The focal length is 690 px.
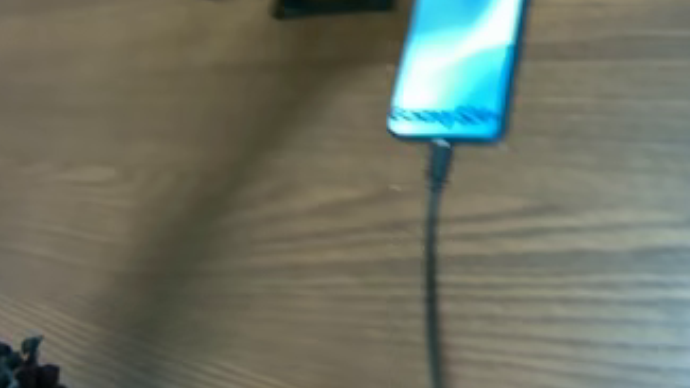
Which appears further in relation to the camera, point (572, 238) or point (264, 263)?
point (264, 263)

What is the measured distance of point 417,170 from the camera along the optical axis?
401 millimetres

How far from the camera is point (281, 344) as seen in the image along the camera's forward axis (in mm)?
427

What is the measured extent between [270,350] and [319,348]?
37 mm

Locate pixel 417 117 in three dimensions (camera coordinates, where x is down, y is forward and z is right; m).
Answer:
(-0.045, 0.401, 0.043)

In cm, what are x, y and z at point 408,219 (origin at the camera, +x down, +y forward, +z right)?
(1.4, 39.5, 3.7)

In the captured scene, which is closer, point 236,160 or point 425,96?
point 425,96

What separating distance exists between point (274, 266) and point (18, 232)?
316mm

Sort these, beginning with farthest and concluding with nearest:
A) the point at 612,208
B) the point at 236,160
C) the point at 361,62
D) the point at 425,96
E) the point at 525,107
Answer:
the point at 236,160
the point at 361,62
the point at 425,96
the point at 525,107
the point at 612,208

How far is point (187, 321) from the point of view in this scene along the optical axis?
48.1 cm

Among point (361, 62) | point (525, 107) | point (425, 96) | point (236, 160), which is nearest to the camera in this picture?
point (525, 107)

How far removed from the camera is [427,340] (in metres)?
0.369

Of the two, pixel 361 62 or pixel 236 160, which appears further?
pixel 236 160

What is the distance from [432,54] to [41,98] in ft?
1.478

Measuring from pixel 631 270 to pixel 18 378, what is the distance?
28.4 cm

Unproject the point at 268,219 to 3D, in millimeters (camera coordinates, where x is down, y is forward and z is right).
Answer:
(16, 461, -50)

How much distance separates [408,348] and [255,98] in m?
0.220

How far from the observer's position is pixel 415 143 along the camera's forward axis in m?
0.406

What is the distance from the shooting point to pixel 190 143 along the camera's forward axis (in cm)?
53.1

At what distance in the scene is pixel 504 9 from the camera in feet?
1.253

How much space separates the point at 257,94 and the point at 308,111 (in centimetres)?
5.5

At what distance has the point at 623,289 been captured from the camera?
0.316 meters

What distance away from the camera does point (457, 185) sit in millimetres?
382
